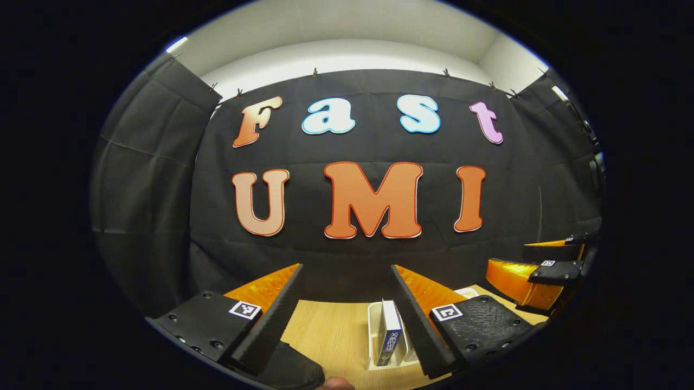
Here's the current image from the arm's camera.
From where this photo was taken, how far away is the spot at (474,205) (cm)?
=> 56.2 centimeters
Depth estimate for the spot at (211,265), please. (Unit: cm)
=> 72.7 centimeters
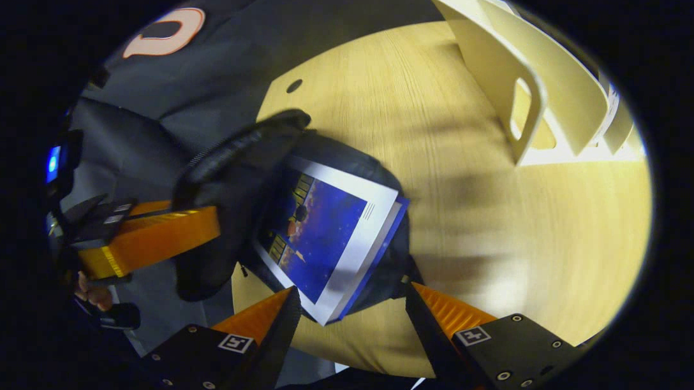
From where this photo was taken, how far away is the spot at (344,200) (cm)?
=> 21.8 centimeters
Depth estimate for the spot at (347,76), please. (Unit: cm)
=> 36.6 centimeters
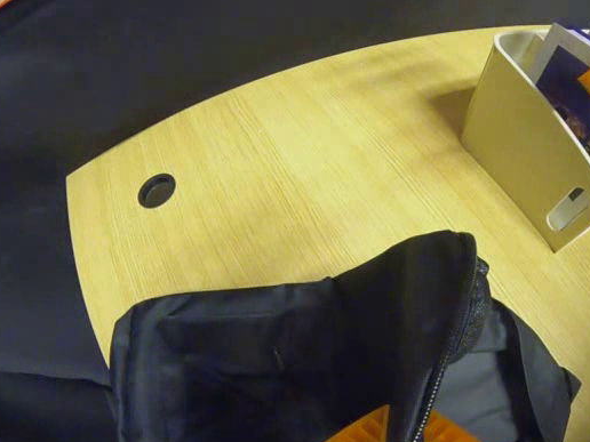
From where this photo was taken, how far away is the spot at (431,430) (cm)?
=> 10.4 centimeters
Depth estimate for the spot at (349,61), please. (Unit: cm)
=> 57.6 centimeters
